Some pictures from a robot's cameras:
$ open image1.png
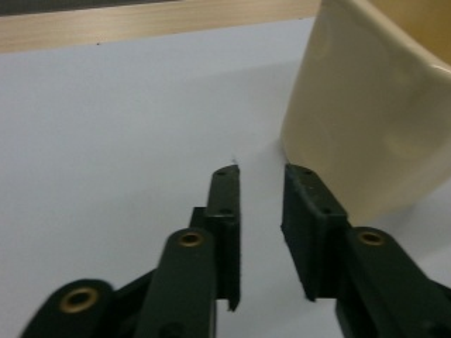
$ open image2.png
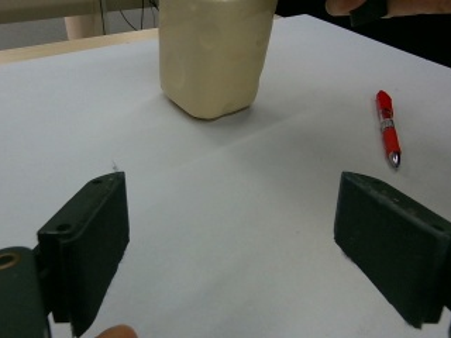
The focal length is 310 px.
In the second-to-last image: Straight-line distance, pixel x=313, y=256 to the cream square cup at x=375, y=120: 89 millimetres.
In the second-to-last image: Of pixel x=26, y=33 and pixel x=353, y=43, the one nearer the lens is pixel x=353, y=43.
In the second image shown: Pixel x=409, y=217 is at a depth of 75 millimetres.
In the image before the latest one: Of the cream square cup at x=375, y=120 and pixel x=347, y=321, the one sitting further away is the cream square cup at x=375, y=120.
